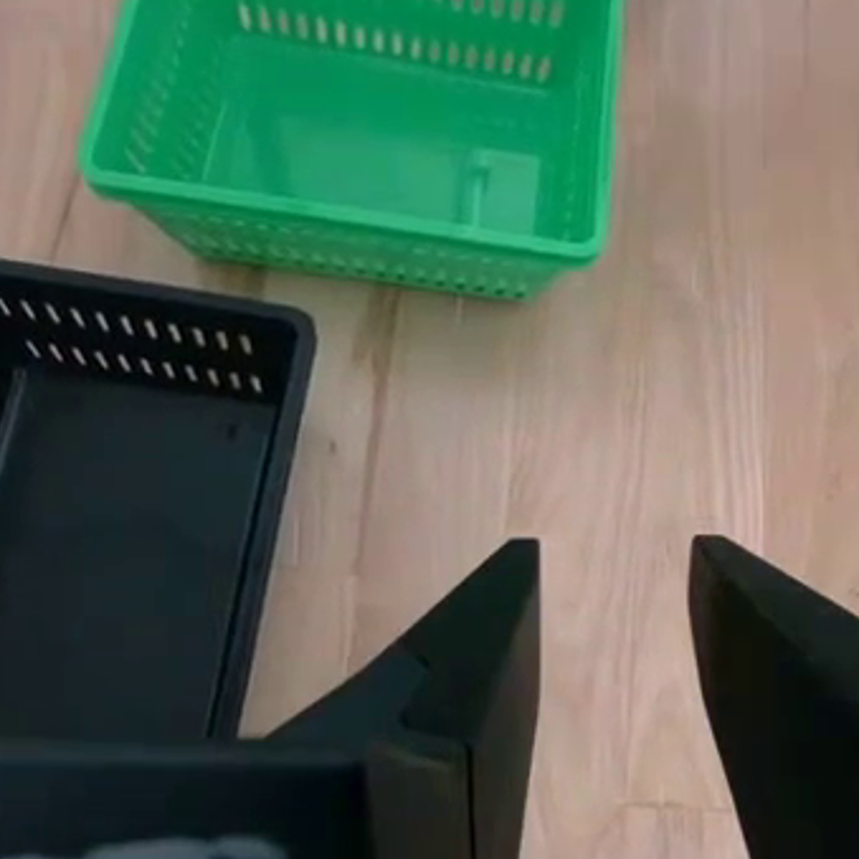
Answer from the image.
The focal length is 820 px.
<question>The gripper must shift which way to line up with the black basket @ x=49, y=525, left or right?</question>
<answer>left</answer>
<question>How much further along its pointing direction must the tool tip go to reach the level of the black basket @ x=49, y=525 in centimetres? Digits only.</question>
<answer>12.9</answer>
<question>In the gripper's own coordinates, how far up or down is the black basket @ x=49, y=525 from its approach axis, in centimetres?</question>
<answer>down by 6.1</answer>
